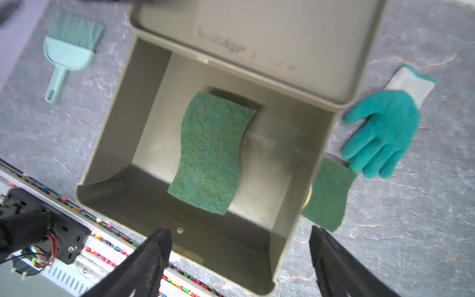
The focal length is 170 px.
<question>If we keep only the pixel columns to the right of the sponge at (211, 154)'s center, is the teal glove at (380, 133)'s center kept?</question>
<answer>Yes</answer>
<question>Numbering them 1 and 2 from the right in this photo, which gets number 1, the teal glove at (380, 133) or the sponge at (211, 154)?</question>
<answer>The teal glove</answer>
